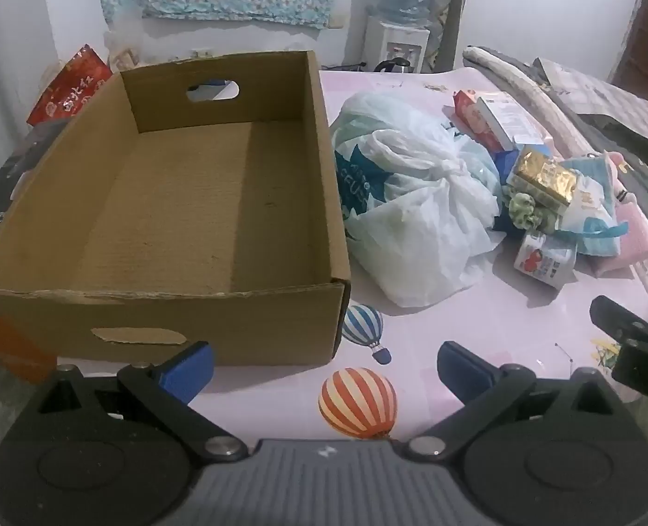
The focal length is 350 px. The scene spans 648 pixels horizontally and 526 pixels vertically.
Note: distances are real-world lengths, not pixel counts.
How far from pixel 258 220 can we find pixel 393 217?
151 mm

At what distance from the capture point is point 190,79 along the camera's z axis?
1.341ft

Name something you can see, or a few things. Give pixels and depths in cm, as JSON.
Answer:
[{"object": "knotted white plastic bag", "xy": [411, 198], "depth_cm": 28.3}, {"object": "pale pink worktop", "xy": [485, 319], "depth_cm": 30.8}, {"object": "open brown cardboard box", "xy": [160, 207], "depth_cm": 37.2}]

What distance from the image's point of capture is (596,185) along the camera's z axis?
315mm

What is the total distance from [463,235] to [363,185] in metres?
0.103

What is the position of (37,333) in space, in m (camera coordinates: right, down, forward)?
(-0.237, 0.058, 0.210)

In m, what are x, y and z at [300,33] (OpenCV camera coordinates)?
(-0.126, -1.234, 1.564)

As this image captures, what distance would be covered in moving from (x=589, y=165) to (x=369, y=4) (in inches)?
66.77

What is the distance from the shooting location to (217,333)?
213 millimetres

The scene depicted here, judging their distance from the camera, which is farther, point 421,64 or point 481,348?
point 421,64

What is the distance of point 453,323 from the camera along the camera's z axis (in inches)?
11.97

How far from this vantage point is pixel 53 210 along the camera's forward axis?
274mm

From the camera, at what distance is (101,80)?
42.35 inches

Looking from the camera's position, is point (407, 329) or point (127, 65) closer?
point (407, 329)

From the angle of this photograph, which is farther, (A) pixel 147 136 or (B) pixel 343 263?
(A) pixel 147 136

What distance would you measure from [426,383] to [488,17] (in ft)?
7.151

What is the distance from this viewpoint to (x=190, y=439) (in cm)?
6.0

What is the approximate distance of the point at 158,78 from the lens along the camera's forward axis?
39.8 cm
